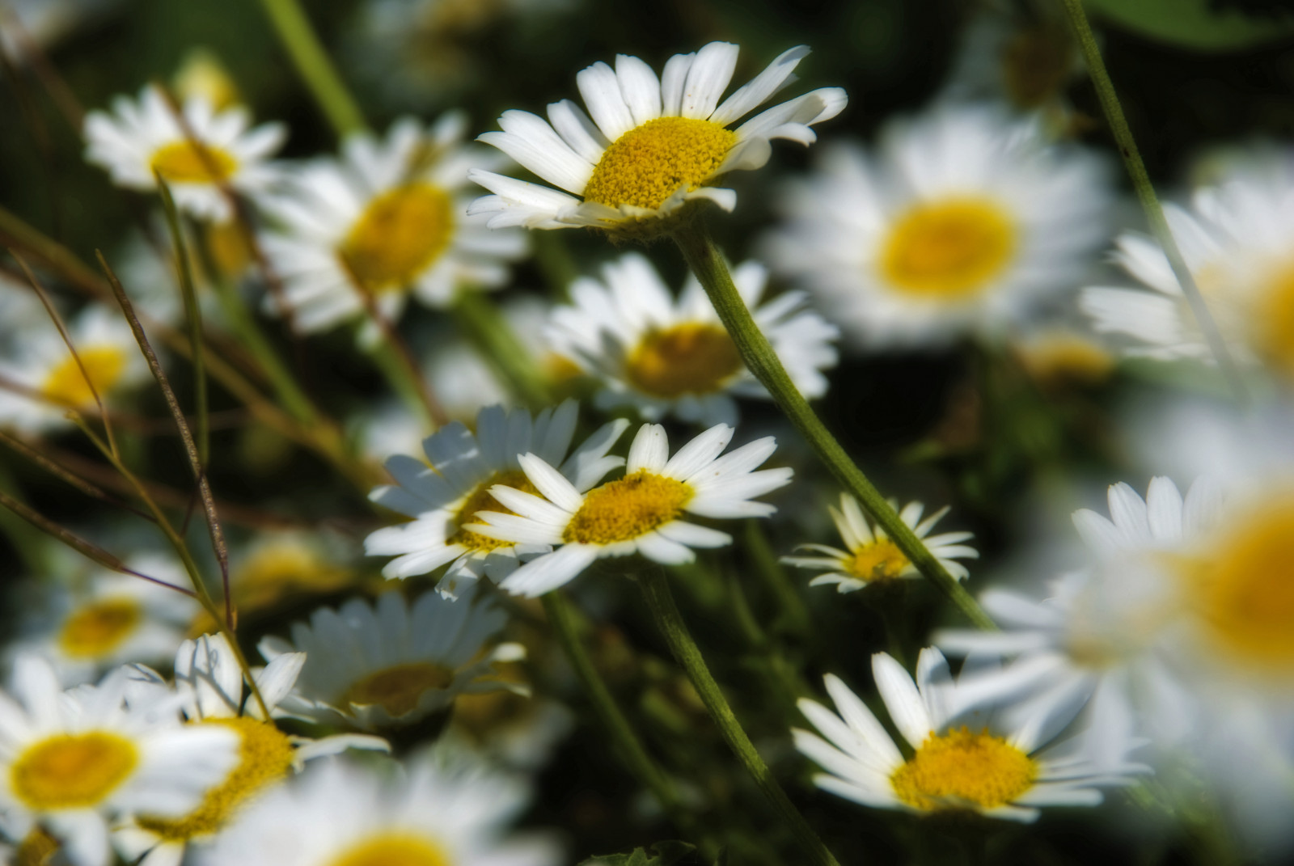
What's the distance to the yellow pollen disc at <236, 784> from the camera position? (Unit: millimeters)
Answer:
Roughly 170 mm.
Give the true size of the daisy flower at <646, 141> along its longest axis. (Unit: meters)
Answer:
Roughly 0.038 m.
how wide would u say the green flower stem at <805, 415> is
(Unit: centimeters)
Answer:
Roughly 0.2 cm.
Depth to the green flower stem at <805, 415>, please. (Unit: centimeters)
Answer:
Roughly 16.4 cm.
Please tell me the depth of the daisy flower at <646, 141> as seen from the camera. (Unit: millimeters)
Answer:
Roughly 173 mm.
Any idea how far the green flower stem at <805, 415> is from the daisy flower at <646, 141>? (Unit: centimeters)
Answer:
Roughly 3.2 cm.
